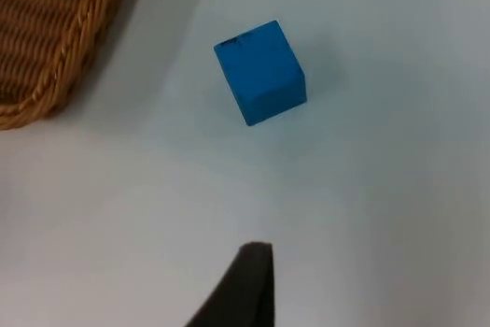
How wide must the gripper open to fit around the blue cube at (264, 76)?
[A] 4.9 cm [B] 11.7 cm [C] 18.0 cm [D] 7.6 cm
A
